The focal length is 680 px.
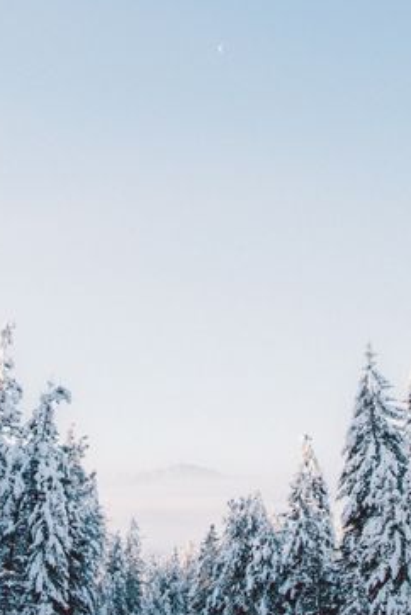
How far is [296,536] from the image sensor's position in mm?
42833

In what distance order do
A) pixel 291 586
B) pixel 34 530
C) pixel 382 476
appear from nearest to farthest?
pixel 34 530 → pixel 382 476 → pixel 291 586

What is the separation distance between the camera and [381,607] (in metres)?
30.8

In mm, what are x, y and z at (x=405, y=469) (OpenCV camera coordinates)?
(9363, 7551, 32448)

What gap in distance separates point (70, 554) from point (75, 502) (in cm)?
532

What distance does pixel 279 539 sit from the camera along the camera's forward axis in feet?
165

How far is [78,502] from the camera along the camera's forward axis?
39239mm

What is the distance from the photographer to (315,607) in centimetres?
4202

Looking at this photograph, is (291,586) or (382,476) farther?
(291,586)

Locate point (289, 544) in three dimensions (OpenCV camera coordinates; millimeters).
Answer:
(5173, 14445, 42876)

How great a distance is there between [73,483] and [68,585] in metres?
8.53

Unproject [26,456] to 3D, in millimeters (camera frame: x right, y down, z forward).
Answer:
(-6634, 5466, 25858)

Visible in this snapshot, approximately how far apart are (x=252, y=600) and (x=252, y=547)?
3510 millimetres

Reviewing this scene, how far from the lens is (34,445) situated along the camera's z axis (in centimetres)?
2624

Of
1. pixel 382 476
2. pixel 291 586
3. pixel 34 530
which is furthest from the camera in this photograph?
pixel 291 586

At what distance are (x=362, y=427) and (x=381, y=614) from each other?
321 inches

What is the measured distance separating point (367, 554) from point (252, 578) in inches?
775

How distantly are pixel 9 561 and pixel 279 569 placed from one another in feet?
90.3

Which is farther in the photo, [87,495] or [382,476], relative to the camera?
[87,495]

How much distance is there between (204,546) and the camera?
75079mm

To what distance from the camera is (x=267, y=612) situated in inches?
1846

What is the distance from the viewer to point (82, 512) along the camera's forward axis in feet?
132

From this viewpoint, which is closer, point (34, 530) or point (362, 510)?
point (34, 530)
